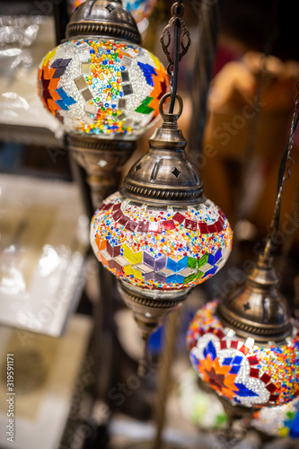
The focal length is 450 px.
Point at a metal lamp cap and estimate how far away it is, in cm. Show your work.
Position in the image: (165, 171)
Edge pixels: (162, 202), (170, 114)
Span in pixels = √((170 - 162)² + (202 - 114)²) = 88 px
Real span ≈ 8.2 cm
Depth = focal length · real span / span in pixels = 450 · 8.2 / 88 = 41.9 cm
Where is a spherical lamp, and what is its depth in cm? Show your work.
Position in the image: (161, 229)
Edge pixels: (146, 338), (166, 94)
Span in pixels = √((166 - 146)² + (338 - 94)²) = 245 px
Real span ≈ 22.5 cm
Depth = focal length · real span / span in pixels = 450 · 22.5 / 245 = 41.3 cm
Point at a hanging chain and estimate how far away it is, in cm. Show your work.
Position in the image: (281, 181)
Edge pixels: (267, 259), (297, 83)
Span in pixels = √((297 - 267)² + (259 - 83)²) = 179 px
Real span ≈ 17.6 cm
Depth = focal length · real span / span in pixels = 450 · 17.6 / 179 = 44.2 cm
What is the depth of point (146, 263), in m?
0.397
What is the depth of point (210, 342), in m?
0.478
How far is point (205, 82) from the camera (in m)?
0.602
